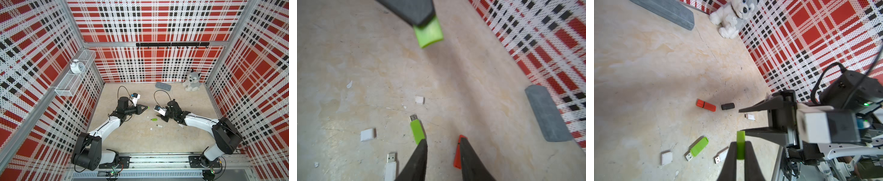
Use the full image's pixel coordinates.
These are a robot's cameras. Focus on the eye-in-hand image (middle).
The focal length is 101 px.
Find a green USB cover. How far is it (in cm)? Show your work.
Pixel: (429, 34)
Edges: (416, 37), (440, 26)
Span in the image = sqrt((440 - 416)^2 + (37 - 26)^2) = 26 px
Actual span ≈ 1.8 cm
Depth = focal length * actual span / span in the image = 101 * 1.8 / 26 = 7.0 cm
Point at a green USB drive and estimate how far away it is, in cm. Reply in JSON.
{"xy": [417, 130], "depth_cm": 20.1}
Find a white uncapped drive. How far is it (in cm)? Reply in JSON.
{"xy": [390, 167], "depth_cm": 16.8}
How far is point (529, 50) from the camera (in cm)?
42.3
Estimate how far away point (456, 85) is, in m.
0.288
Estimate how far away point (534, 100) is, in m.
0.329
